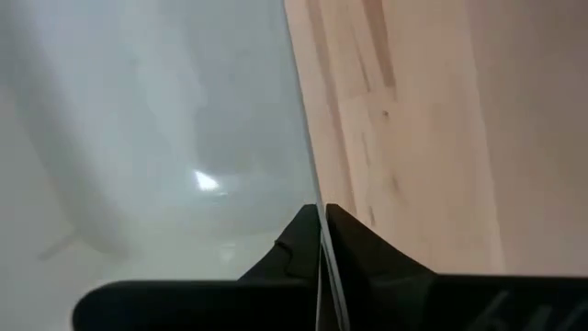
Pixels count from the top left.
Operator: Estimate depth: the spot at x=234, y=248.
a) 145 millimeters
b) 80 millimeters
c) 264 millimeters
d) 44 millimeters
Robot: a) 145 millimeters
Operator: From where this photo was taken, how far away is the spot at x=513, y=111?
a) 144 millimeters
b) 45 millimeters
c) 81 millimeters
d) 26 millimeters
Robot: a) 144 millimeters
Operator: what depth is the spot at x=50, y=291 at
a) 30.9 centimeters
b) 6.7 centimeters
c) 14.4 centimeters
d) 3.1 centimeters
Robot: c) 14.4 centimeters
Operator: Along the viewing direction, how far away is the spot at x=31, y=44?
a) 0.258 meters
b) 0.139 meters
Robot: b) 0.139 meters
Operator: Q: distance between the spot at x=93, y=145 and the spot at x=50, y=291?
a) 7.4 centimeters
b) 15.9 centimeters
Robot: a) 7.4 centimeters
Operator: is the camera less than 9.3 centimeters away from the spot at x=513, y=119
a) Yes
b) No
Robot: b) No
